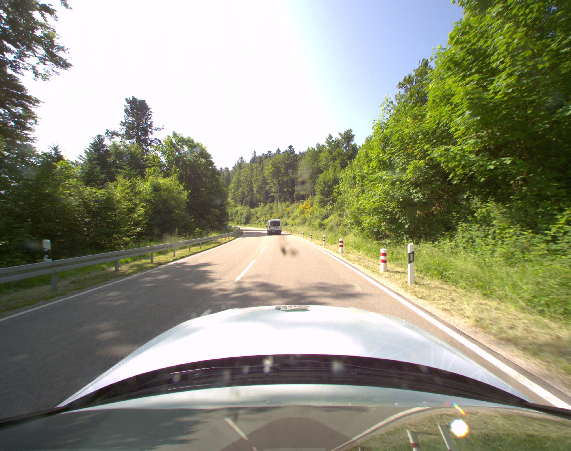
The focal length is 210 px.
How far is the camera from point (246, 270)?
737 centimetres

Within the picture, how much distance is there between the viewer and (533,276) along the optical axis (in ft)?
13.3

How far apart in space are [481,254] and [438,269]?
1.27 metres

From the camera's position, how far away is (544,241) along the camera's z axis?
527cm

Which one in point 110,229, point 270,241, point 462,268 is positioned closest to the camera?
point 462,268

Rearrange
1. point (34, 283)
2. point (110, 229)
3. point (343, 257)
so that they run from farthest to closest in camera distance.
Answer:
point (110, 229), point (343, 257), point (34, 283)

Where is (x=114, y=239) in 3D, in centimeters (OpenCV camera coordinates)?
(-1191, 103, 1454)

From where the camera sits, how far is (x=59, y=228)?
952 centimetres

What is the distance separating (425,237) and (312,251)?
18.6 feet

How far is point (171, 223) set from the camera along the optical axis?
20874 millimetres

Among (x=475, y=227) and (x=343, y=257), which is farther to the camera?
(x=343, y=257)

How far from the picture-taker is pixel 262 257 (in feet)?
34.3

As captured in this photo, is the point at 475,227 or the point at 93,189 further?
the point at 93,189

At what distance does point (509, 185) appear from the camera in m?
7.14

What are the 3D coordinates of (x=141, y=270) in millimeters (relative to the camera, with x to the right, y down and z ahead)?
(-5539, 1708, 7989)

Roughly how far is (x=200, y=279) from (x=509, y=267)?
24.9ft

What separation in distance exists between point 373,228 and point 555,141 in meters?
6.20

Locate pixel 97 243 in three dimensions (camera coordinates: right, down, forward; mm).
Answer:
(-11680, 1172, 13030)

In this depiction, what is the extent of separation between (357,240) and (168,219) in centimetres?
1747

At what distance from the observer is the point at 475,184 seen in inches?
315

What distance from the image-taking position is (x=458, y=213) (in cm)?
804

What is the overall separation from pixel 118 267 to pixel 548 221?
14410 mm
